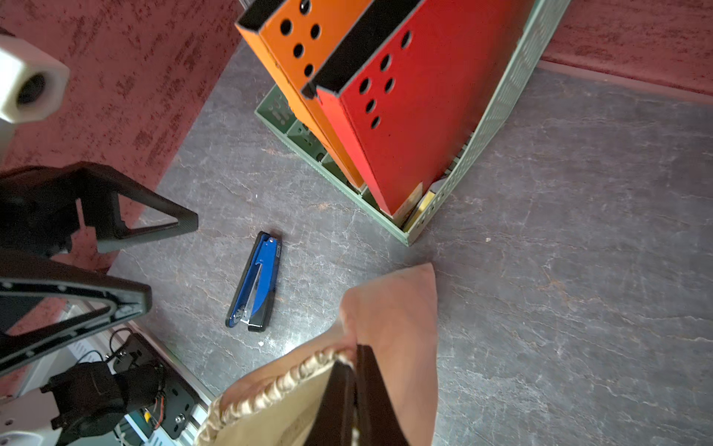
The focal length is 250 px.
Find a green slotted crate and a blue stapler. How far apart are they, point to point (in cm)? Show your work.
Green slotted crate: at (273, 112), depth ≈ 43.9 cm
Blue stapler: at (251, 307), depth ≈ 41.9 cm
Gap across the image ≈ 31.4 cm
Depth gap = 43.9 - 41.9 = 2.0 cm
Straight-line distance = √(gap across the image² + depth gap²) = √(31.4² + 2.0²) = 31.5 cm
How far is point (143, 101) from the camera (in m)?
0.537
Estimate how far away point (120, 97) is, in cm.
50.1
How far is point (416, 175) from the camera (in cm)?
28.2
